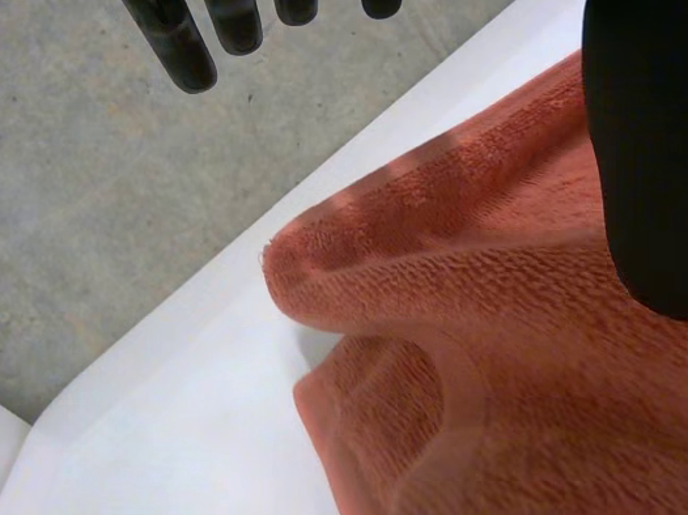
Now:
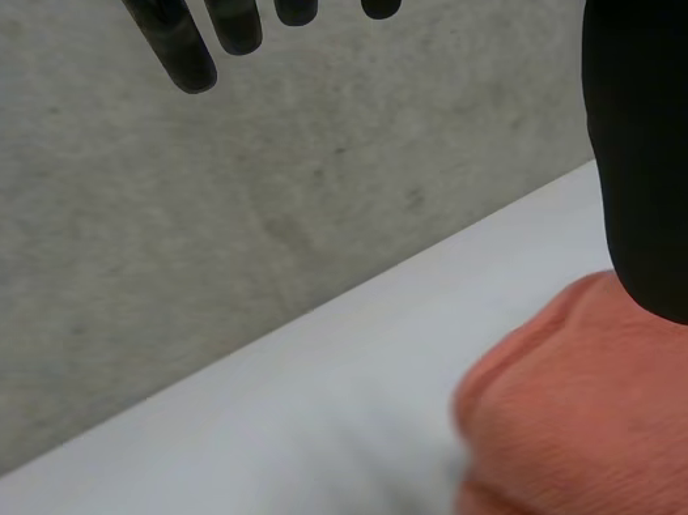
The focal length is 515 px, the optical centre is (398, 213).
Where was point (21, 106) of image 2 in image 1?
out of view
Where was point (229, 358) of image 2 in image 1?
[397, 103]
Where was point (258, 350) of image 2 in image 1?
[428, 85]
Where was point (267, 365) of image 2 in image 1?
[453, 82]
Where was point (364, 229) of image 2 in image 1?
out of view
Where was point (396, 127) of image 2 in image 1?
out of view
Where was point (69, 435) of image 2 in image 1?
[273, 201]
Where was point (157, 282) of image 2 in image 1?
[308, 36]
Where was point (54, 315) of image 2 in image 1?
[223, 84]
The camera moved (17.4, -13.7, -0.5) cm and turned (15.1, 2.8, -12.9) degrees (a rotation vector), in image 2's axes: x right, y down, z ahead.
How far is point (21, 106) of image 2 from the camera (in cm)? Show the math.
Match in image 1: out of view, so can't triangulate
Depth by eye ≈ 50.9 cm
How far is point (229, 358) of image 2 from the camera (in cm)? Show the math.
Match in image 1: (397, 103)
Lens distortion: small
With the camera's turn undone = (397, 103) rotated by (-15.1, -2.8, 12.9) degrees = (381, 239)
Disparity in x = 381 − 229 = 152 px
Pixels from centre = 381 − 398 = -17 px
Depth = (focal length × move right − pixels from centre × move ahead) ÷ disparity = (515 × 17.4 − (-17) × (-0.5)) ÷ 152 = (8961 − 8.5) ÷ 152 = 8952.5 ÷ 152 = 58.9 cm
